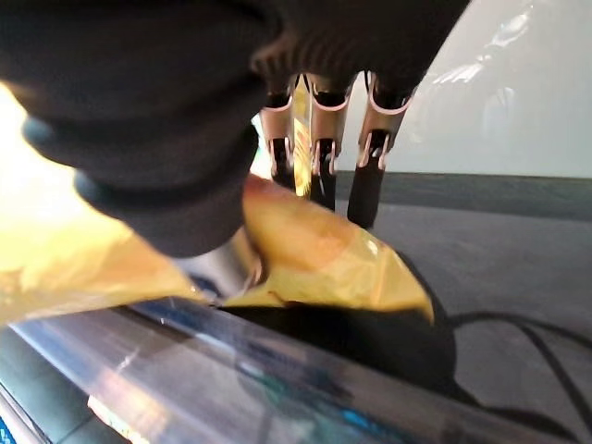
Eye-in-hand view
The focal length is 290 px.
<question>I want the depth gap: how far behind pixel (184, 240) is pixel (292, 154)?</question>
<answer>3.1 inches</answer>
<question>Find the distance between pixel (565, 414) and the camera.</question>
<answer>3.9 inches</answer>
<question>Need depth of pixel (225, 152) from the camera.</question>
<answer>2.6 inches</answer>
